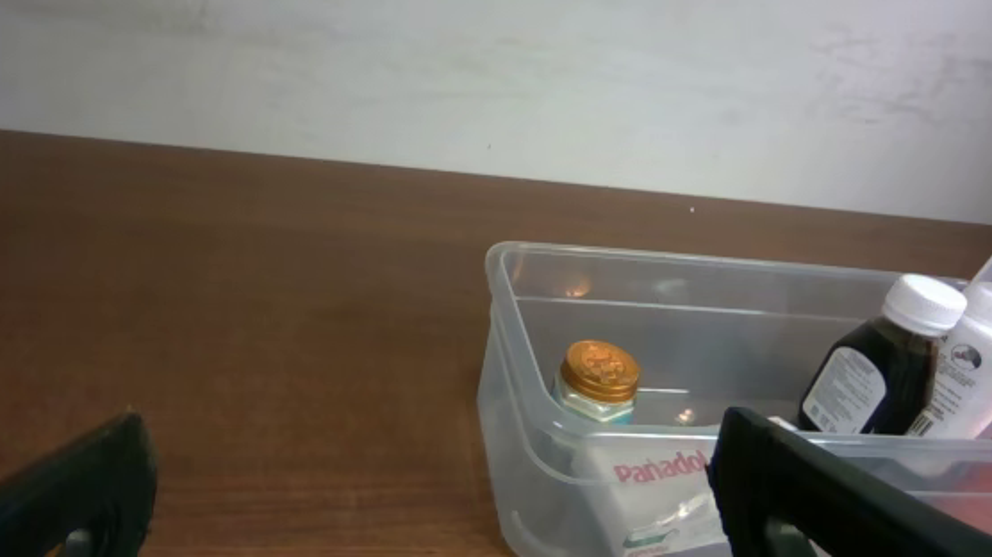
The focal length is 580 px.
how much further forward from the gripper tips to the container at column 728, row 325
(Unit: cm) 22.0 centimetres
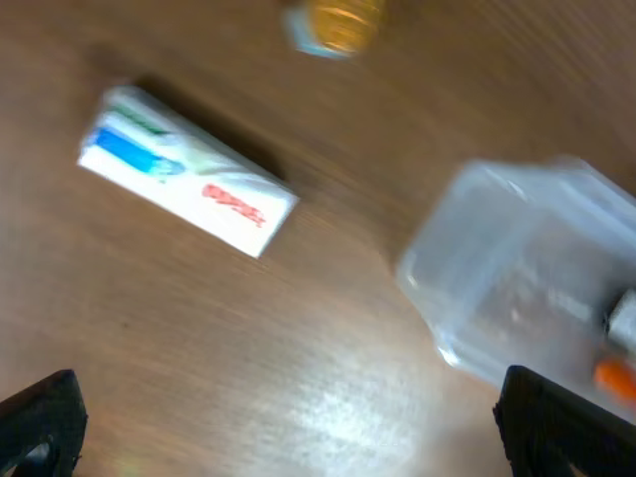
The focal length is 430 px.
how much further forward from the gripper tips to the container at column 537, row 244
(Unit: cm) 25.0 centimetres
